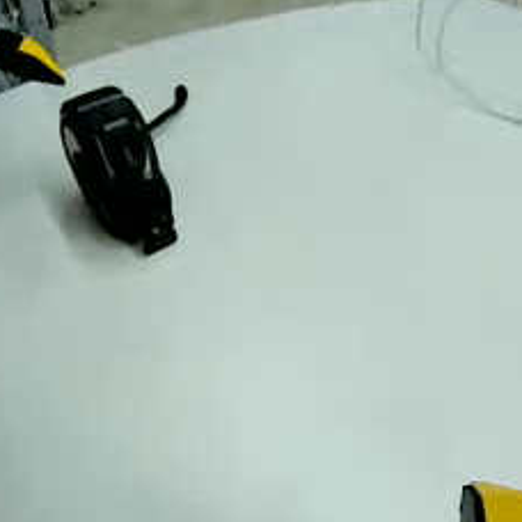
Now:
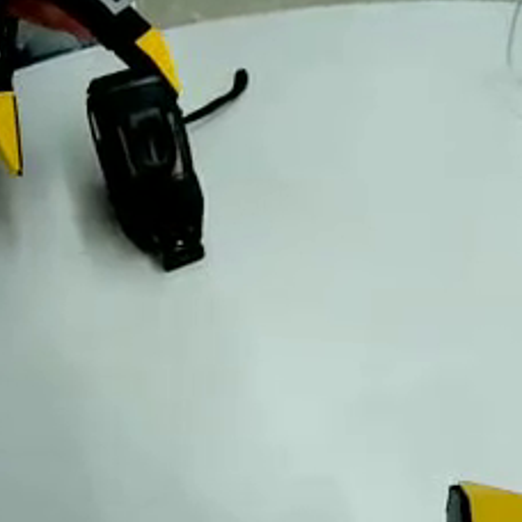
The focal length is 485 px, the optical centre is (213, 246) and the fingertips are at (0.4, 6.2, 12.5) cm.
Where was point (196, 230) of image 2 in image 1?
[168, 218]
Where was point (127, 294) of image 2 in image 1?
[110, 283]
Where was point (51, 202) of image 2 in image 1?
[31, 212]
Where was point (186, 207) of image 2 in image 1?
[158, 201]
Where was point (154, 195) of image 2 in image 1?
[128, 194]
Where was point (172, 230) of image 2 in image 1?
[147, 220]
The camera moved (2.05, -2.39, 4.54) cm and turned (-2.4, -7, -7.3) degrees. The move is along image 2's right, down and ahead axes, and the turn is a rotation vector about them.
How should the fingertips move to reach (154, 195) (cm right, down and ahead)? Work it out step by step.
Same point in image 1: (128, 194)
Lens distortion: small
With the camera's turn undone = (128, 194) rotated by (2.4, 7, 7.3) degrees = (196, 168)
Shift in x = 196 - 154 = 42 px
Pixels from centre = 196 - 213 = -17 px
Depth = (focal length * move right - pixels from centre * move ahead) / shift = (485 * 2.05 - (-17) * 4.54) / 42 = (994.25 - (-77.18)) / 42 = 1071.43 / 42 = 25.5 cm
Right of the camera = (x - centre x) * depth / focal length = (154 - 213) * 25.5 / 485 = -3.1 cm
Down from the camera = (y - centre y) * depth / focal length = (195 - 246) * 25.5 / 485 = -2.7 cm
From the fingertips = (right, down, depth) - fingertips = (-3.1, -2.7, 25.5) - (0.4, 6.2, 12.5) = (-3.5, -8.9, 13.0) cm
Is that point where the fingertips would close? no
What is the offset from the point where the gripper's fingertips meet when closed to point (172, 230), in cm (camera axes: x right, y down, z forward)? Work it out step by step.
Same point in image 1: (147, 220)
Lens distortion: small
With the camera's turn undone = (147, 220) rotated by (2.4, 7, 7.3) degrees = (211, 196)
Shift in x = 211 - 172 = 39 px
Pixels from centre = 211 - 213 = -2 px
Depth = (focal length * move right - pixels from centre * move ahead) / shift = (485 * 2.05 - (-2) * 4.54) / 39 = (994.25 - (-9.08)) / 39 = 1003.33 / 39 = 25.7 cm
Right of the camera = (x - centre x) * depth / focal length = (172 - 213) * 25.7 / 485 = -2.2 cm
Down from the camera = (y - centre y) * depth / focal length = (230 - 246) * 25.7 / 485 = -0.8 cm
From the fingertips = (right, down, depth) - fingertips = (-2.2, -0.8, 25.7) - (0.4, 6.2, 12.5) = (-2.6, -7.0, 13.2) cm
Is that point where the fingertips would close? no
